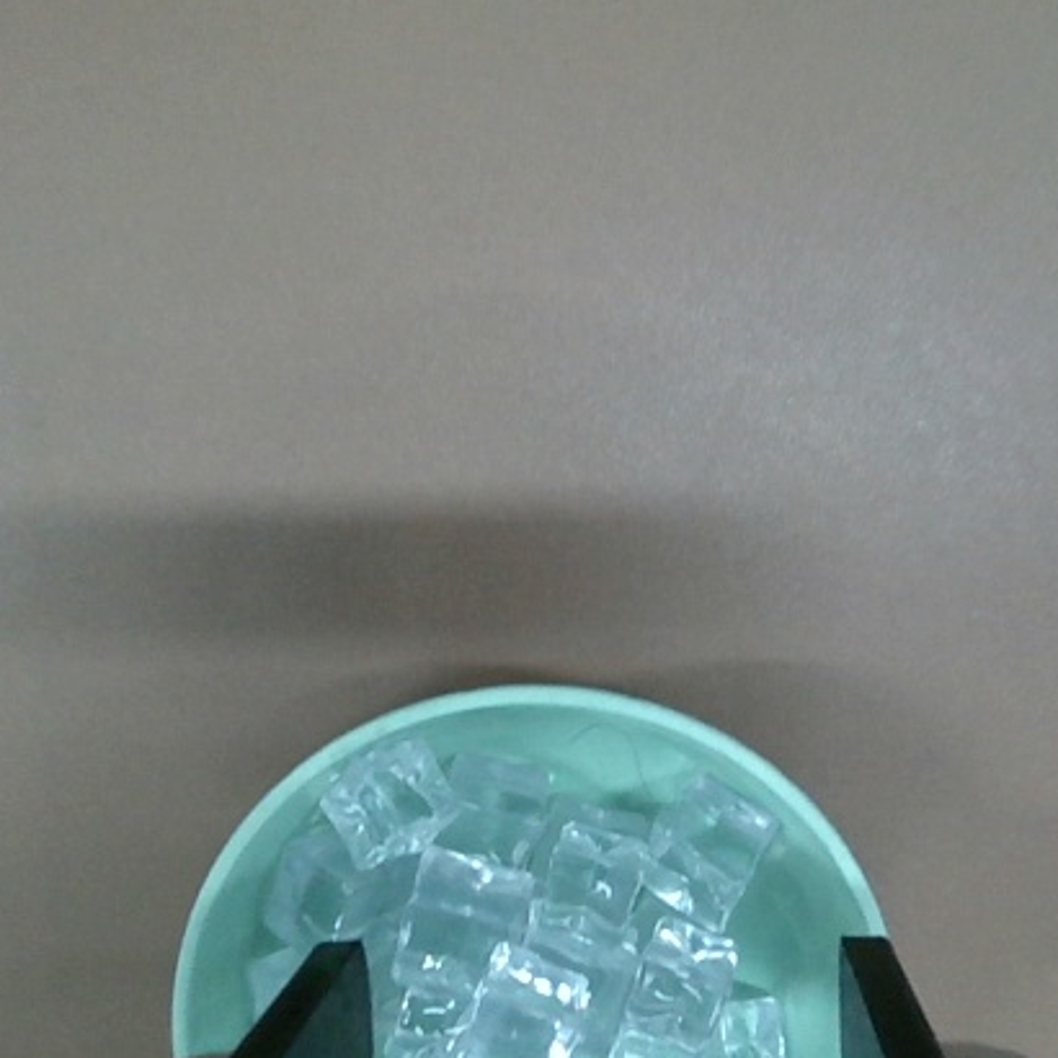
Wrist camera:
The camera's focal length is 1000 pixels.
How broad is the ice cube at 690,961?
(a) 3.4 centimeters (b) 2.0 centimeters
b
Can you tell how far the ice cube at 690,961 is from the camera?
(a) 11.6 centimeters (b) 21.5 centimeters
b
